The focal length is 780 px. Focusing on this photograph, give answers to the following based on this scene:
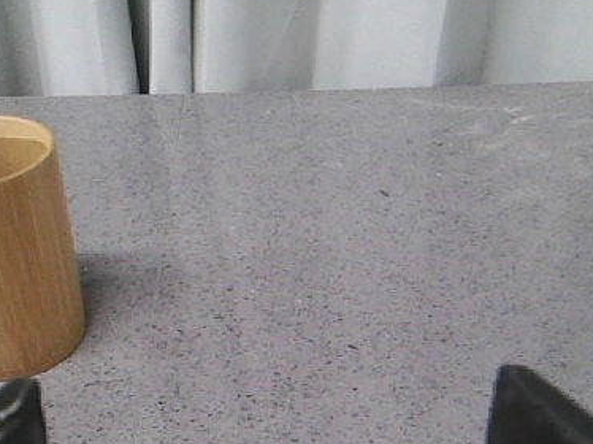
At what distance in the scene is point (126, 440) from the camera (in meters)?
0.406

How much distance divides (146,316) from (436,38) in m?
0.415

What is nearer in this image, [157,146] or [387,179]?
[387,179]

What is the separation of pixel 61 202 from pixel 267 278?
15.6 cm

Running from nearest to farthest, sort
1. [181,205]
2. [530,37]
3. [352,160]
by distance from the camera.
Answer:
[181,205], [352,160], [530,37]

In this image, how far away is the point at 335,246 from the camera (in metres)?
0.551

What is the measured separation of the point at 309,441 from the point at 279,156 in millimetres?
301

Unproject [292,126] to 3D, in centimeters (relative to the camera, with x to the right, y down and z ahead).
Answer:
(-0.4, -8.6, 69.8)

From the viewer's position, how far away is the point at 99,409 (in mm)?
423

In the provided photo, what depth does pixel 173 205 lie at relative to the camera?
1.939ft

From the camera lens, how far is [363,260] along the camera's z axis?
1.762ft

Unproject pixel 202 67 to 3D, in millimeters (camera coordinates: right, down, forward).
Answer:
(-91, -148, 745)

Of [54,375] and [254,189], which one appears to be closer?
[54,375]

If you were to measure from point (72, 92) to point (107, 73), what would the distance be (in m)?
0.046

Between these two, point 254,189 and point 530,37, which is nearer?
point 254,189

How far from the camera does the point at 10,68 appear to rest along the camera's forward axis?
756 millimetres

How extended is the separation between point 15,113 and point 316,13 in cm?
30.0

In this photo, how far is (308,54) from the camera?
2.556ft

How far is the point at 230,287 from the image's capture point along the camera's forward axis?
0.511 meters

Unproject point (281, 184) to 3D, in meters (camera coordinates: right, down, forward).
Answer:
(-0.012, -0.030, 0.618)

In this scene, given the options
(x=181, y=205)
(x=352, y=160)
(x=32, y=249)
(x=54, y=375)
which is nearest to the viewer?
(x=32, y=249)

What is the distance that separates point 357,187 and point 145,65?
0.892ft

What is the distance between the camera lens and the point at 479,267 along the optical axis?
531 mm
